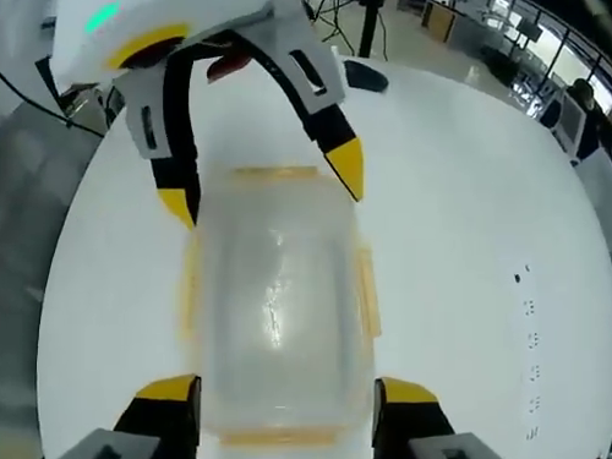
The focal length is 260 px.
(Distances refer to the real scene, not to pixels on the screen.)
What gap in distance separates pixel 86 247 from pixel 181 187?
19.2 cm

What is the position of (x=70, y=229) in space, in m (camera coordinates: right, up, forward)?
(-0.297, 0.009, 0.226)

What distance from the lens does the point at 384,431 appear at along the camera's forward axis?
0.204 feet

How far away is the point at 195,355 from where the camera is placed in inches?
7.12

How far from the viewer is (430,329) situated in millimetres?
208

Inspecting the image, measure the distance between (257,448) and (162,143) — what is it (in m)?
0.232

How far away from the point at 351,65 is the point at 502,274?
394mm

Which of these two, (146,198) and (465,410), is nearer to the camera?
(465,410)

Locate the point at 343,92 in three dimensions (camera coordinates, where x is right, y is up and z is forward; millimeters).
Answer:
(19, 67, 112)

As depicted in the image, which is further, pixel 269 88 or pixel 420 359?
pixel 269 88

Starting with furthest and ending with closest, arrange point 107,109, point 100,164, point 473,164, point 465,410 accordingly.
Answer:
point 107,109
point 473,164
point 100,164
point 465,410

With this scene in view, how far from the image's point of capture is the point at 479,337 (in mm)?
206

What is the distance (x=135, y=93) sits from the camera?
0.345 ft

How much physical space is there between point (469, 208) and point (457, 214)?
29 mm

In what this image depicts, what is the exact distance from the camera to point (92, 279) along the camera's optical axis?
0.659ft

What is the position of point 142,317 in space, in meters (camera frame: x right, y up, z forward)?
(-0.149, -0.078, 0.191)

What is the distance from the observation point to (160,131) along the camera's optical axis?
12.3 centimetres

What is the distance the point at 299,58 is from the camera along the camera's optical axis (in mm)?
102

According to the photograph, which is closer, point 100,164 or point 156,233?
point 156,233

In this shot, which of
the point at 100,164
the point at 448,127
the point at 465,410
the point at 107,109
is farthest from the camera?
the point at 107,109

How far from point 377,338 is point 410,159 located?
0.228m

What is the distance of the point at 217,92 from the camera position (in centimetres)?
36.4

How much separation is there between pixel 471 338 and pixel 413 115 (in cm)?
33.3
